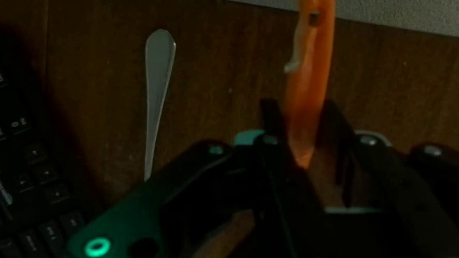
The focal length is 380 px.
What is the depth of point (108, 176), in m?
0.328
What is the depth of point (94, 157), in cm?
32.4
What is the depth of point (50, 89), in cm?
31.1
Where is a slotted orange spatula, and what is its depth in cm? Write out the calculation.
Location: (313, 71)
Edges: (284, 71), (328, 78)
Size in pixels = √((328 − 284)² + (78 − 71)²) = 45 px
Real size ≈ 1.8 cm
Depth = focal length × real size / size in pixels = 380 × 1.8 / 45 = 15.2 cm
